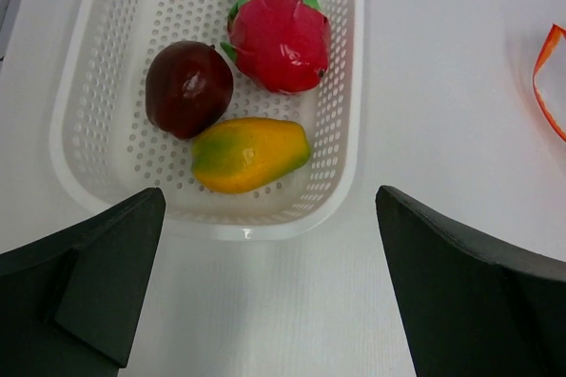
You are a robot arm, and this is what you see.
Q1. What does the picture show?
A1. Two dark gripper fingers are over a white surface, near a white perforated plastic basket holding a pink dragon fruit, a dark red-brown round fruit and a yellow-green fruit.

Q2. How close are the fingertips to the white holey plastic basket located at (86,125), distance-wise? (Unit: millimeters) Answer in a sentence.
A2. Right now, the white holey plastic basket located at (86,125) is 229 mm from the gripper tips.

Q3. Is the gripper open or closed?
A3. The gripper is open.

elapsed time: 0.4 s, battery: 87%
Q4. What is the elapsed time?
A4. The elapsed time is 0.4 s.

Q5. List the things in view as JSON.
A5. ["white perforated basket", "pink dragon fruit", "dark red-brown round fruit", "yellow-green fruit", "orange-red curved strip", "dark gripper fingers", "white surface"]

